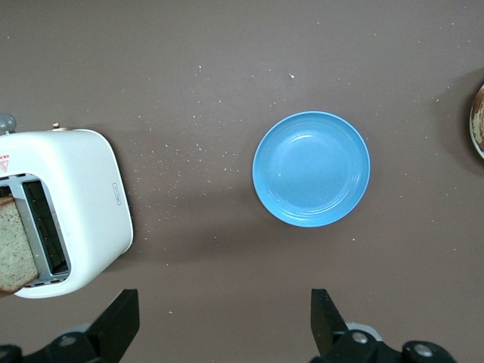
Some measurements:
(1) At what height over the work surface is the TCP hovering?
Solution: 0.366 m.
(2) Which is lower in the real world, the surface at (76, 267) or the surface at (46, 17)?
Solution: The surface at (46, 17).
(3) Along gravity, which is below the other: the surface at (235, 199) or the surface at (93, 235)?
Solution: The surface at (235, 199).
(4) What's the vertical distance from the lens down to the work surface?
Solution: 0.515 m.
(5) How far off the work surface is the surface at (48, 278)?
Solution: 0.158 m.
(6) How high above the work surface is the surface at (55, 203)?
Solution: 0.162 m.
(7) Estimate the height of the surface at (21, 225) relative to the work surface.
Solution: 0.159 m.
